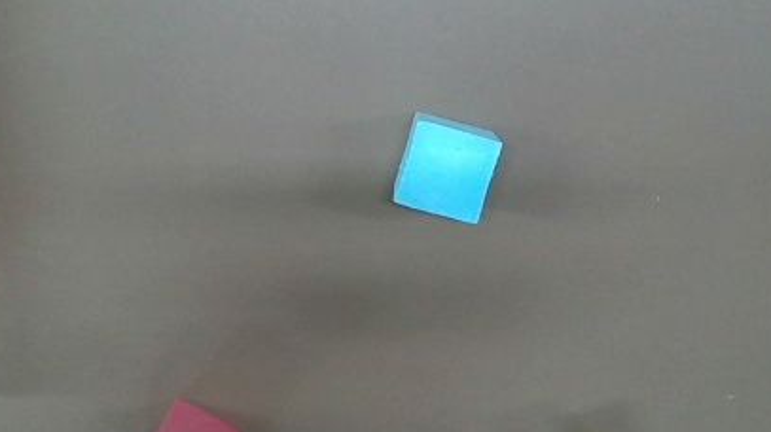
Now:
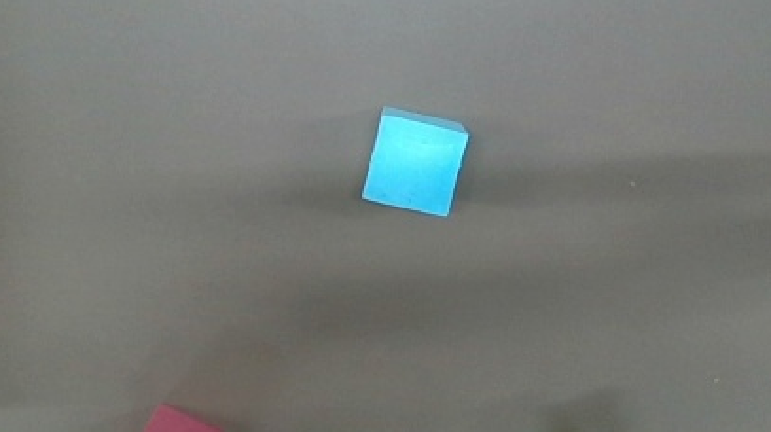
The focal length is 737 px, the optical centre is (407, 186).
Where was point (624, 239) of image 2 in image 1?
[647, 253]
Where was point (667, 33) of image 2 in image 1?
[700, 51]
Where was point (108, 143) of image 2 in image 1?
[140, 136]
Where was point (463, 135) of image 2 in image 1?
[496, 144]
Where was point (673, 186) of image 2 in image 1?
[698, 203]
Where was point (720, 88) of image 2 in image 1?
[749, 107]
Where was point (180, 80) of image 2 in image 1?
[215, 77]
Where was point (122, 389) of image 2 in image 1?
[140, 382]
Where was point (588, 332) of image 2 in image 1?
[606, 344]
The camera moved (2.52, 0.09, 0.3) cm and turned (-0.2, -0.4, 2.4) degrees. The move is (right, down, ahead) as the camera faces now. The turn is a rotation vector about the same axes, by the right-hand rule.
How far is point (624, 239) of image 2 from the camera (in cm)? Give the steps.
In image 1: (647, 253)
Lens distortion: small
Without the rotation = (647, 253) rotated by (0.2, 0.4, -2.4) degrees = (655, 240)
Shift in x = 655 - 624 = 31 px
Pixels from centre = 655 - 407 = 248 px
Depth = (focal length × move right - pixels from centre × move ahead) / shift = (737 × 2.52 - 248 × 0.3) / 31 = (1857.24 - 74.4) / 31 = 1782.84 / 31 = 57.5 cm
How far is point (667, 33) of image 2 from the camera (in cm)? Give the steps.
In image 1: (700, 51)
Lens distortion: small
Without the rotation = (700, 51) rotated by (0.2, 0.4, -2.4) degrees = (700, 36)
Shift in x = 700 - 667 = 33 px
Pixels from centre = 700 - 407 = 293 px
Depth = (focal length × move right - pixels from centre × move ahead) / shift = (737 × 2.52 - 293 × 0.3) / 33 = (1857.24 - 87.9) / 33 = 1769.34 / 33 = 53.6 cm
